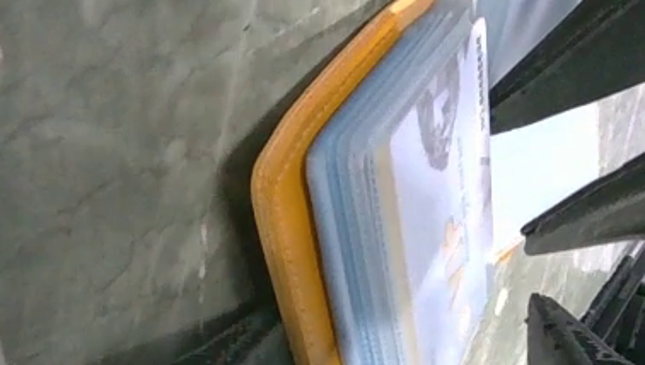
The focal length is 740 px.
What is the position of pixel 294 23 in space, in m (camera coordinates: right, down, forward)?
(-0.004, -0.028, 0.133)

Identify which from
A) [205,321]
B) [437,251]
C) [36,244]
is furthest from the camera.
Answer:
[437,251]

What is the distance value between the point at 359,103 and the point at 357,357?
51 mm

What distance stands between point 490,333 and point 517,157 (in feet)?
0.258

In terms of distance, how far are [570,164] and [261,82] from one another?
0.479 ft

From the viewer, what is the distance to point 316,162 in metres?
0.127

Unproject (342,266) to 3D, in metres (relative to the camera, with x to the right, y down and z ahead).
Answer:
(0.004, 0.016, 0.137)

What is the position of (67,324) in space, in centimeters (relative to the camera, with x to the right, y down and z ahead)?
(-3.5, 2.0, 11.0)

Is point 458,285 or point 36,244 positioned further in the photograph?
point 458,285

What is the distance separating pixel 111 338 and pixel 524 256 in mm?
187

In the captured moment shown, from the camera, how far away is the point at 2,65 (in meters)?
0.094

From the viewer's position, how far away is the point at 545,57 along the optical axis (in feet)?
0.574

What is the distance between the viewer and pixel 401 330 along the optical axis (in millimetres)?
154

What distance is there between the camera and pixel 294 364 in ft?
0.470

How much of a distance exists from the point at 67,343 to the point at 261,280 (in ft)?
0.136

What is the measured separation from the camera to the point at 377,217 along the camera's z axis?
0.133 m

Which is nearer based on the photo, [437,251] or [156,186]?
[156,186]

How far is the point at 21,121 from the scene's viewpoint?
0.319ft

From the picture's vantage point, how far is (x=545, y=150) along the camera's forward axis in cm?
22.0

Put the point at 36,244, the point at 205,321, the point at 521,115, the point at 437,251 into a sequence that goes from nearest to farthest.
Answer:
the point at 36,244 → the point at 205,321 → the point at 437,251 → the point at 521,115

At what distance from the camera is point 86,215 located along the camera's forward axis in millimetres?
108

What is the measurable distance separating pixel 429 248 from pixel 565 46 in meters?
0.060
